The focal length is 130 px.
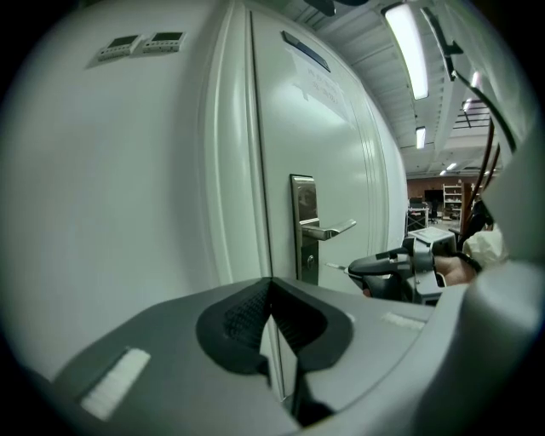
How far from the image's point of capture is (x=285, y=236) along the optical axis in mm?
251

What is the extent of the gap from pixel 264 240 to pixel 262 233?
1.3 centimetres

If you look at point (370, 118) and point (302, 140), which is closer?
point (302, 140)

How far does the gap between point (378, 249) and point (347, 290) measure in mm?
428

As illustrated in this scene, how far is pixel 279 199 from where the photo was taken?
0.240 metres

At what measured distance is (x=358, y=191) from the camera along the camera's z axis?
0.440m

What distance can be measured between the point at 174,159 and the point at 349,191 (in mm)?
476

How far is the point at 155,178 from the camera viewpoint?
0.136m

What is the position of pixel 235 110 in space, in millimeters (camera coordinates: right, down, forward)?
(-62, -183, 176)

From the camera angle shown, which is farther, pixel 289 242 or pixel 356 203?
pixel 356 203

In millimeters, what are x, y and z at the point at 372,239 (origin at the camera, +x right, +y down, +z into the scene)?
(529, 114, 571)

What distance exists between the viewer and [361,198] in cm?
46.1

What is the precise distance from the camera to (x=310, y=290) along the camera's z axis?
80 mm

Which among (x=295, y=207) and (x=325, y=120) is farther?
(x=325, y=120)

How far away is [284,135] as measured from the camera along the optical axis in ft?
0.794

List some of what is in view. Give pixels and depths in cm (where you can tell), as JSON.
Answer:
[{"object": "lock cylinder", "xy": [312, 259], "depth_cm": 28.0}, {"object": "key", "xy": [337, 267]}]

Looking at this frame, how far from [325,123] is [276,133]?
21.6 cm

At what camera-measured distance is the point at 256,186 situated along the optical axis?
0.215 metres
